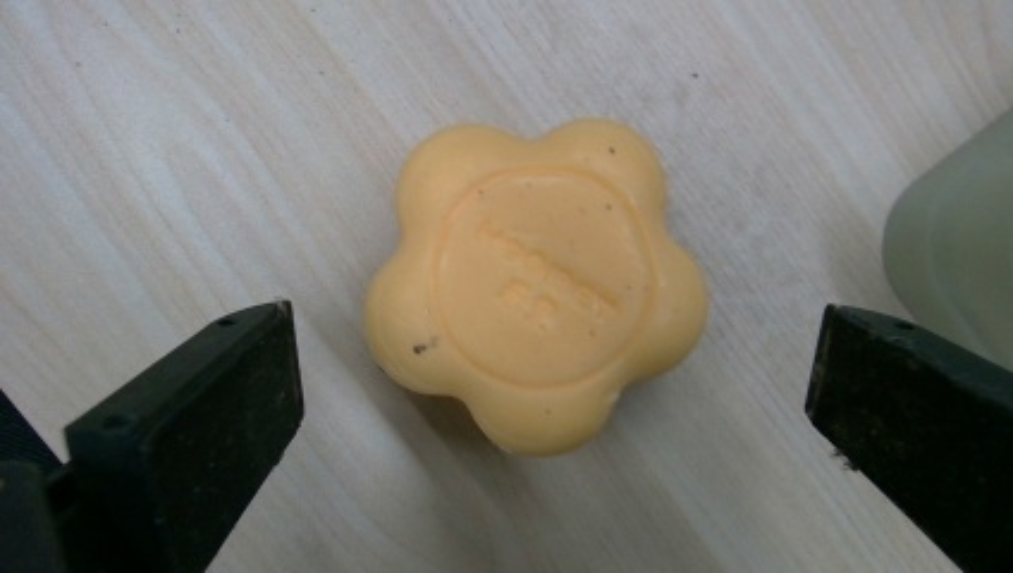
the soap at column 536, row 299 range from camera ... 0.089 m.
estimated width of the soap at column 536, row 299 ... 0.060 m.
